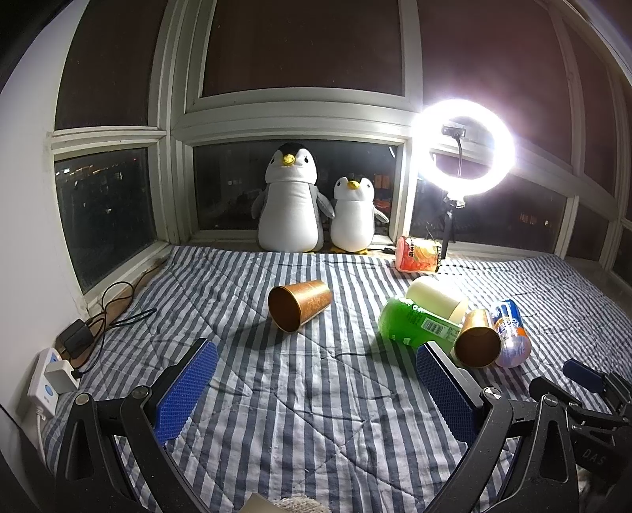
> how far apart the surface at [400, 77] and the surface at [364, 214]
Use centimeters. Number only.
43.8
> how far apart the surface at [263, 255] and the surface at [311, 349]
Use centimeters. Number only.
32.5
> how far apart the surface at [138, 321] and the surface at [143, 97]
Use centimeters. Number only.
63.1
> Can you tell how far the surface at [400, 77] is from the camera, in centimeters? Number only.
50.7
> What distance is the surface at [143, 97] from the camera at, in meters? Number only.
0.435
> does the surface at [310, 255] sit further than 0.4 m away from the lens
yes
